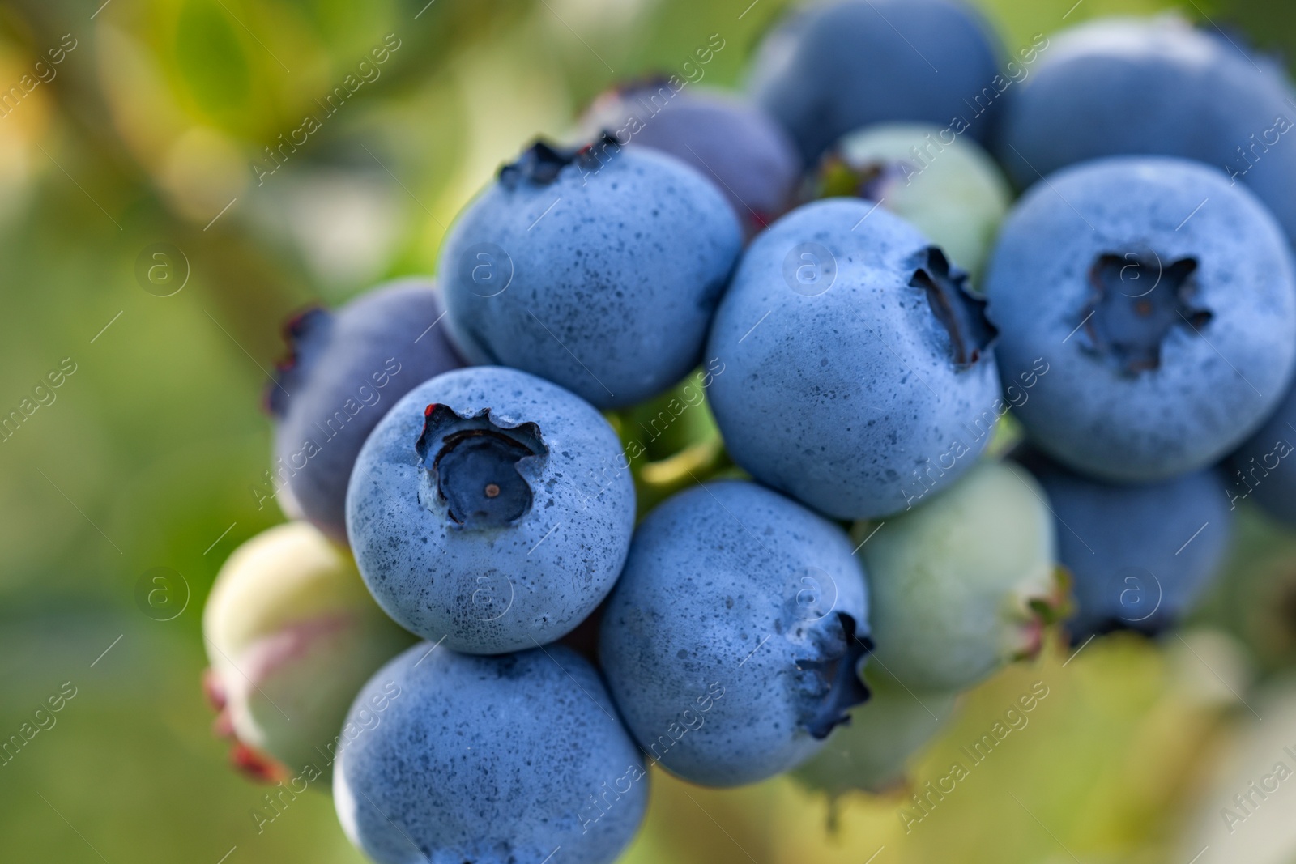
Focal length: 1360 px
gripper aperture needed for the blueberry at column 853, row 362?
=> I'd say 0.016 m.
